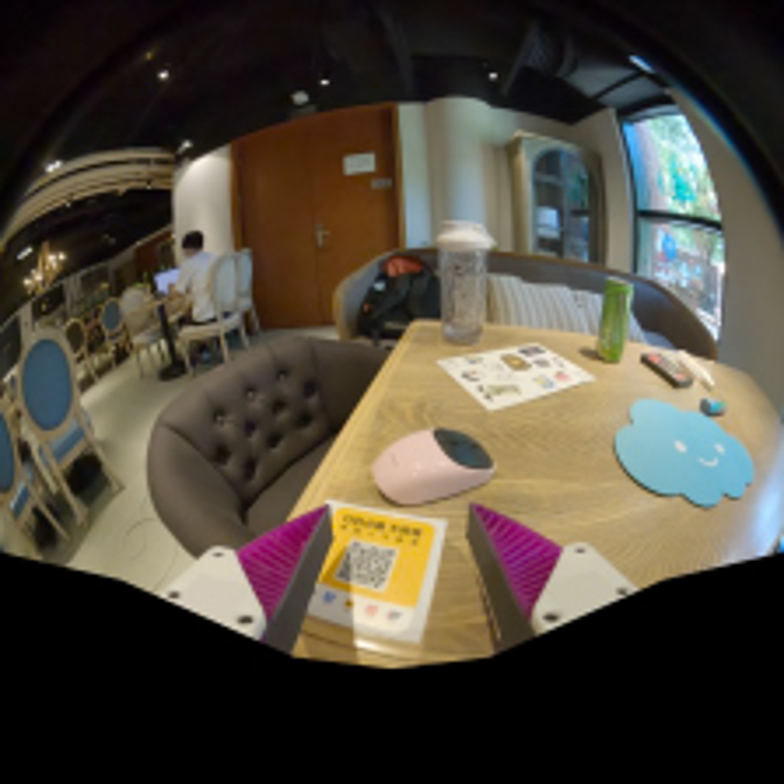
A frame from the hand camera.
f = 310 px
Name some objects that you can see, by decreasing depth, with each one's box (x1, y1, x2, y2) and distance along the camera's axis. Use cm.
- wooden door: [231, 105, 399, 329]; 261.3 cm
- blue upholstered chair: [234, 248, 262, 332]; 252.6 cm
- blue upholstered chair: [178, 256, 248, 374]; 211.6 cm
- black backpack: [357, 256, 441, 343]; 134.9 cm
- striped cushion: [486, 273, 648, 343]; 118.4 cm
- brown leather armchair: [147, 336, 388, 556]; 54.7 cm
- clear plastic bottle: [438, 220, 494, 343]; 43.9 cm
- green bottle: [595, 276, 634, 364]; 42.2 cm
- white paper sheet: [438, 343, 595, 410]; 41.3 cm
- pink computer mouse: [371, 427, 494, 504]; 23.6 cm
- yellow QR code card: [308, 500, 448, 640]; 18.7 cm

